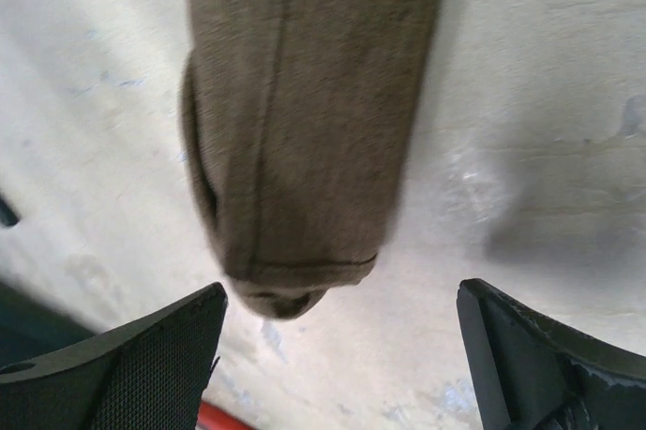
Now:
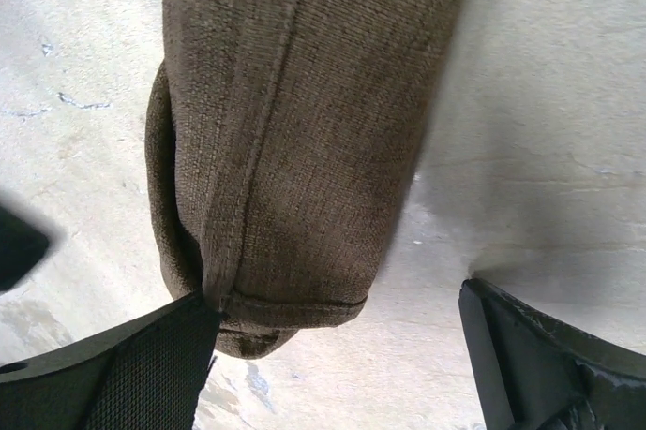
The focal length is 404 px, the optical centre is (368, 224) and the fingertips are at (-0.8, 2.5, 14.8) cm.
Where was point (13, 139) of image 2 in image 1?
[67, 113]
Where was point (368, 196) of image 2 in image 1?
[366, 159]
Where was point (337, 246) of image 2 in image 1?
[343, 210]
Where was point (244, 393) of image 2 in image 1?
[260, 344]
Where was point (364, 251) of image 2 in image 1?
[369, 211]
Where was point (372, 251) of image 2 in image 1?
[376, 211]
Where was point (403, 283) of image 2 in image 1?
[412, 240]
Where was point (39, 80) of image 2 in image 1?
[86, 61]
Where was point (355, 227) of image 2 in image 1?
[358, 190]
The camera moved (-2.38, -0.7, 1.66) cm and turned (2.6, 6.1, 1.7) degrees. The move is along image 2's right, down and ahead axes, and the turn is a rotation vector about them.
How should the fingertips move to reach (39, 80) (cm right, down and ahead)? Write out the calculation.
In image 1: (86, 61)
Lens distortion: small, but the parallax is too slight for a reliable depth
Estimated depth ≈ 17.5 cm
Right of the camera ≈ -14.5 cm
Down from the camera ≈ -6.3 cm
From the fingertips = (right, down, depth) − fingertips = (-14.5, -6.3, 17.5) − (-0.8, 2.5, 14.8) = (-13.7, -8.8, 2.7) cm
Between the fingers? no
